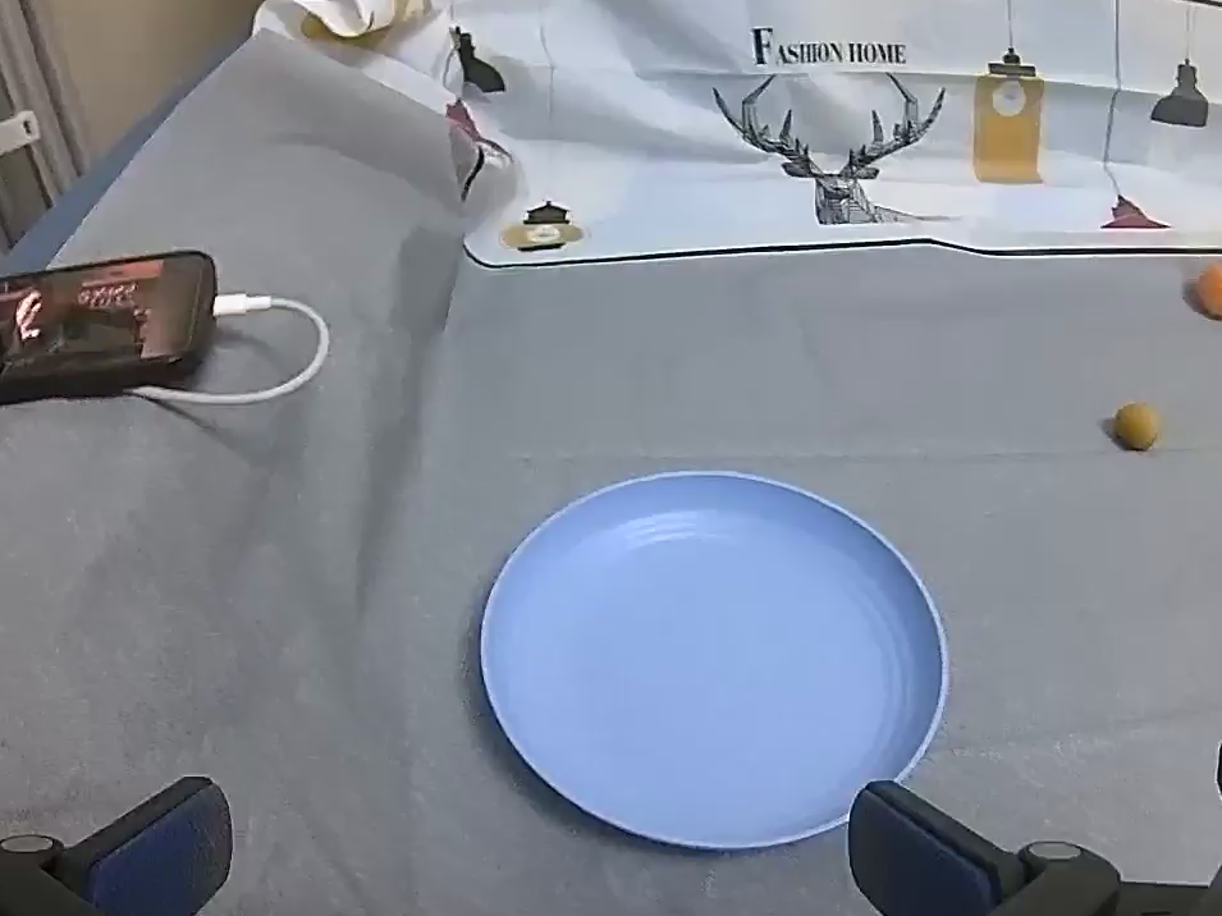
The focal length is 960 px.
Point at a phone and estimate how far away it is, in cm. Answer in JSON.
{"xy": [86, 329], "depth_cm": 32.9}
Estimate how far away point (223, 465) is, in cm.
34.3
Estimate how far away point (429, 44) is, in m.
0.603
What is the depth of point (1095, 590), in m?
0.432
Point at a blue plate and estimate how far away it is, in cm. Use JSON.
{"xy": [704, 653], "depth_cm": 41.8}
